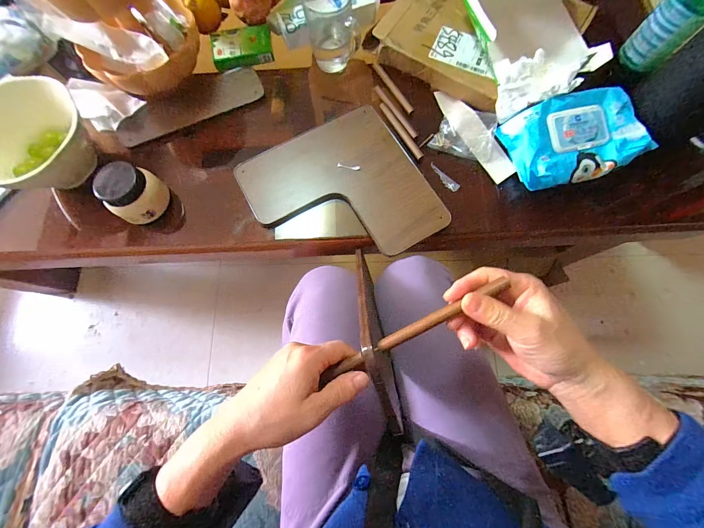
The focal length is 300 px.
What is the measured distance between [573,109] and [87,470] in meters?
0.924

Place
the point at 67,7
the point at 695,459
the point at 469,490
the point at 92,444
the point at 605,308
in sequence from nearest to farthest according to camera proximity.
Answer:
the point at 695,459 → the point at 469,490 → the point at 67,7 → the point at 92,444 → the point at 605,308

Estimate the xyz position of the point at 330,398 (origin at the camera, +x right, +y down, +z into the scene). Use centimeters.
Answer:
(-1.8, 11.3, 24.8)

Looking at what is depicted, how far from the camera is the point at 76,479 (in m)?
0.450

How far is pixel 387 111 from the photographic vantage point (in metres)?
0.513

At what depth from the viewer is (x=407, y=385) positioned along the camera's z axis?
1.332ft

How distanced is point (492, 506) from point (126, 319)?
103.3cm

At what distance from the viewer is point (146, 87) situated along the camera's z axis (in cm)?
50.9

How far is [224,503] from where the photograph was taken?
0.249 meters

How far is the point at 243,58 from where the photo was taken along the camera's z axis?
0.543 meters

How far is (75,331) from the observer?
913 mm

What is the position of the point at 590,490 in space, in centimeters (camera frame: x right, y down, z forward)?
(20.1, 19.1, 25.0)

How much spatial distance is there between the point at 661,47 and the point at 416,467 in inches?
26.91

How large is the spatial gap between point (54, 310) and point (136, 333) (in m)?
0.293

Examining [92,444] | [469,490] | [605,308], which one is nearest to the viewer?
[469,490]

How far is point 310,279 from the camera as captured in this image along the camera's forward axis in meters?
0.439

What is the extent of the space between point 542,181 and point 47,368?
1.378m

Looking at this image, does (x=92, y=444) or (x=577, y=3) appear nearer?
(x=92, y=444)

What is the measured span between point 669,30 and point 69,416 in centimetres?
110.7

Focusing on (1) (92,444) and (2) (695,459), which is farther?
(1) (92,444)

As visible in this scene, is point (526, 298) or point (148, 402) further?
point (148, 402)

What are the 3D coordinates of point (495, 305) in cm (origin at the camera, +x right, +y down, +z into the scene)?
(11.4, 3.3, 23.6)

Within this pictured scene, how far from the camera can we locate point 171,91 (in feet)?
1.724
